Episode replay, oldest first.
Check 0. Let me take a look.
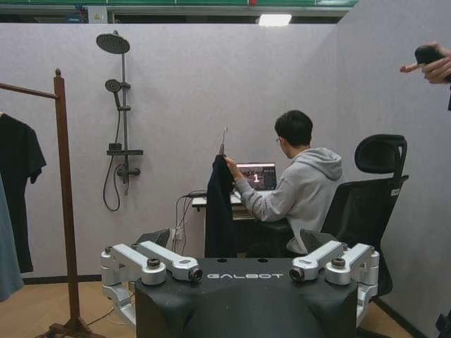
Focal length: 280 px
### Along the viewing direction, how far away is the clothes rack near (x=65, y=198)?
Around 1.52 metres

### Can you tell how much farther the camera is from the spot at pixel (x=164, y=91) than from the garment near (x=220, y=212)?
Around 1.13 metres

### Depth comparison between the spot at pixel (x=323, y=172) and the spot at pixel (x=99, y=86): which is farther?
The spot at pixel (x=99, y=86)

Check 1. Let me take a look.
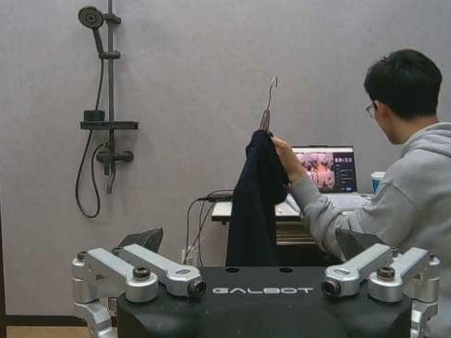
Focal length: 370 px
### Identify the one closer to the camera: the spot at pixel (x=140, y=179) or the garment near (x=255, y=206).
The garment near (x=255, y=206)

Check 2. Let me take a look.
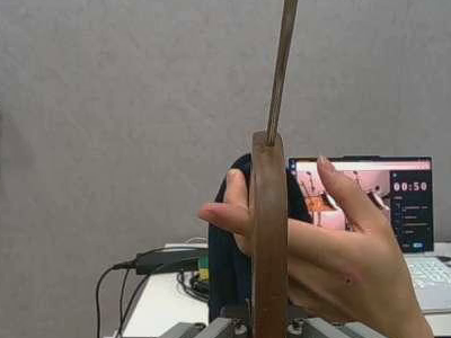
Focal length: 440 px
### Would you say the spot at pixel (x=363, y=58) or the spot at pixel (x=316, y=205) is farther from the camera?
The spot at pixel (x=363, y=58)

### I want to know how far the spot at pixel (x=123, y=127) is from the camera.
Around 1.22 metres

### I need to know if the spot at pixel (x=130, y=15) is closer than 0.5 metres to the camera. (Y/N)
N

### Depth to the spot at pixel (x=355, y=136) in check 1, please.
Around 1.93 metres

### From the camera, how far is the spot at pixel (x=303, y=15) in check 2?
Around 1.13 metres

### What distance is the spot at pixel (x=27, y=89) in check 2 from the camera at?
Around 1.21 metres

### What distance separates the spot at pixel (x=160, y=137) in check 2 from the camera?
Around 1.22 metres

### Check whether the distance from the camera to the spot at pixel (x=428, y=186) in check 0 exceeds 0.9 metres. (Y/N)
Y

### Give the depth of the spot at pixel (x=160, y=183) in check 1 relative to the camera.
Around 2.00 metres

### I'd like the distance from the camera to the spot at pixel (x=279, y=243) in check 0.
Around 1.39 metres

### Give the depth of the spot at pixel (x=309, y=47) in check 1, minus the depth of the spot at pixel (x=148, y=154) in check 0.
-0.49 metres

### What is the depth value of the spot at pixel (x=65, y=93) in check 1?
Around 1.98 metres

